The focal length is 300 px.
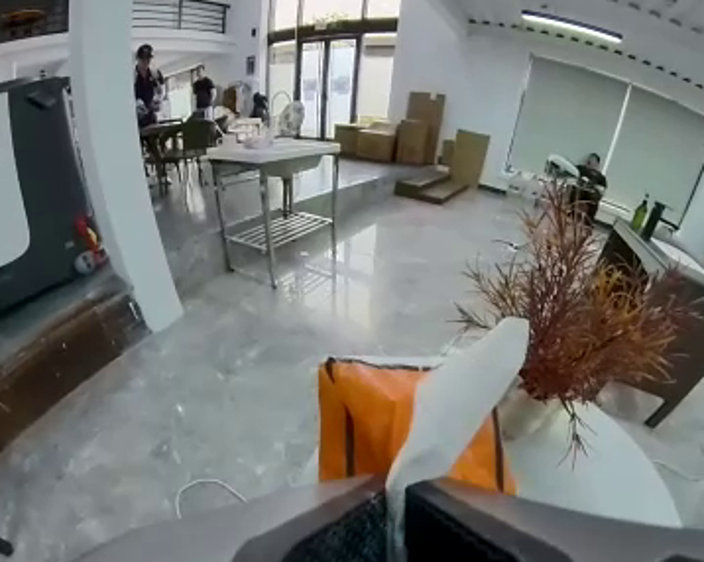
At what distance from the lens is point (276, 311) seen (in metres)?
1.647

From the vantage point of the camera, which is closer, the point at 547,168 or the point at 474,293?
the point at 474,293

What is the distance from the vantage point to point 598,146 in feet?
12.566

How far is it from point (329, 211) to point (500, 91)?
12.789 feet

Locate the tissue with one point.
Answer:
(459, 393)

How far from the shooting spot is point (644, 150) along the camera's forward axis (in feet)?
11.198

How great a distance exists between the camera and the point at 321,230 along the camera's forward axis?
8.837ft

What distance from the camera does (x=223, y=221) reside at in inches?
72.55

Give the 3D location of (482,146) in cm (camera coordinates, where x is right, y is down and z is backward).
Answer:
(215.6, -237.9, -469.3)

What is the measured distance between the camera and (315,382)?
1.220m

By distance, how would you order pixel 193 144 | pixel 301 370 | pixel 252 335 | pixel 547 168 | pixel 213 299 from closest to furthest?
pixel 301 370
pixel 252 335
pixel 213 299
pixel 193 144
pixel 547 168

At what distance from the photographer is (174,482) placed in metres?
0.794

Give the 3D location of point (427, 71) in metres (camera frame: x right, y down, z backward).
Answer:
(1.192, -3.686, -4.660)

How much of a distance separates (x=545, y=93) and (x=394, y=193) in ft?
10.358

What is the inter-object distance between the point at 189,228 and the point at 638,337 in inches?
87.72

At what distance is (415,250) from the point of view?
2466 mm

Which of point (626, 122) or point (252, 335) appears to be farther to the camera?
point (626, 122)

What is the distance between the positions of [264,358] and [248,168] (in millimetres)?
1045

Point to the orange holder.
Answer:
(349, 423)
